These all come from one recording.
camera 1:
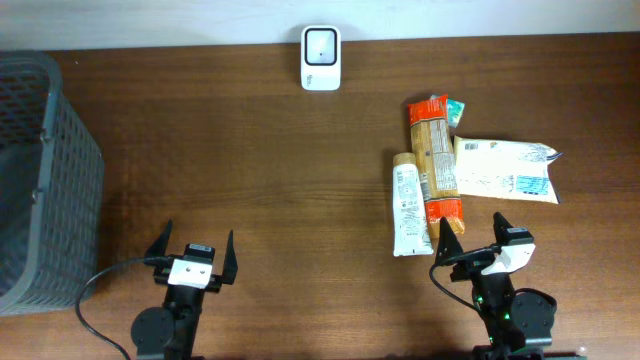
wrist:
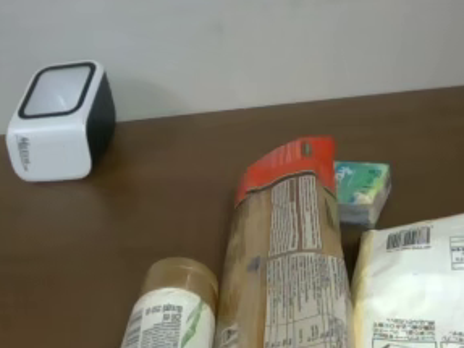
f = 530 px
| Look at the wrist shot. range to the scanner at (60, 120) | 52.7 cm |
